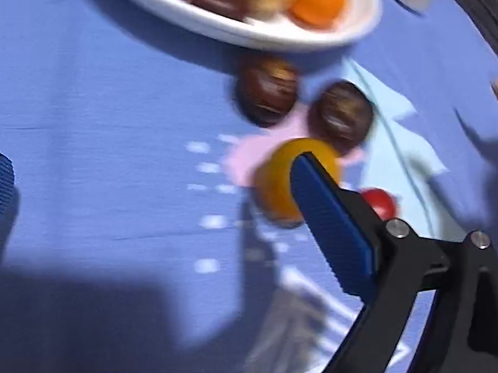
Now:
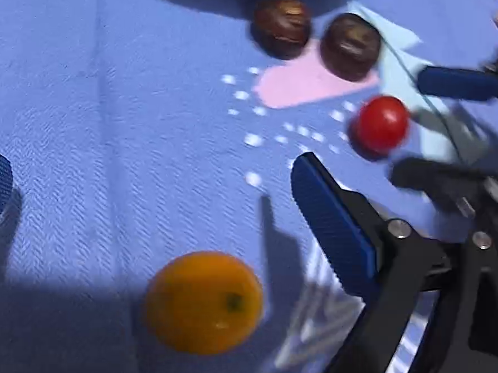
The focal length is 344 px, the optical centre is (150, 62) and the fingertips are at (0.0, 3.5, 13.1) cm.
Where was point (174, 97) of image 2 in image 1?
[133, 162]
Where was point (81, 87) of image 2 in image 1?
[37, 137]
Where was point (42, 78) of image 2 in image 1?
out of view
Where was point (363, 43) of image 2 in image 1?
[353, 118]
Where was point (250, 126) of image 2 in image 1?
[212, 205]
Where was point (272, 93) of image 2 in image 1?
[242, 168]
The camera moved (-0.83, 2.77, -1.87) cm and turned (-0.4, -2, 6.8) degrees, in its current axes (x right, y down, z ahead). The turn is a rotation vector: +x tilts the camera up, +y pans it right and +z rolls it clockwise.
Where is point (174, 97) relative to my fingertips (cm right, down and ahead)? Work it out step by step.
Same point in image 1: (133, 162)
Lens distortion: small
With the camera's turn undone = (133, 162) rotated by (0.4, 2, -6.8) degrees = (157, 160)
Disparity in y = 160 − 97 = 63 px
Pixels from centre = 160 − 62 = 98 px
Depth = (focal length × move down − pixels from centre × move ahead) ÷ disparity = (344 × 2.77 − 98 × (-1.87)) ÷ 63 = (952.88 − (-183.26)) ÷ 63 = 1136.14 ÷ 63 = 18.0 cm
Right of the camera = (x − centre x) × depth ÷ focal length = (174 − 150) × 18.0 ÷ 344 = 1.3 cm
Down from the camera = (y − centre y) × depth ÷ focal length = (97 − 62) × 18.0 ÷ 344 = 1.8 cm
Offset = (right, down, depth) − fingertips = (1.3, 1.8, 18.0) − (0.0, 3.5, 13.1) = (1.3, -1.7, 4.9) cm
Between the fingers? no
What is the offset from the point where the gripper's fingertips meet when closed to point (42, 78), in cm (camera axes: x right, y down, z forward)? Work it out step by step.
Same point in image 1: out of view, so can't triangulate
Depth ≈ 17.7 cm
Right of the camera ≈ -5.8 cm
Down from the camera ≈ 0.9 cm
Offset = (right, down, depth) − fingertips = (-5.8, 0.9, 17.7) − (0.0, 3.5, 13.1) = (-5.8, -2.6, 4.6) cm
Between the fingers? no
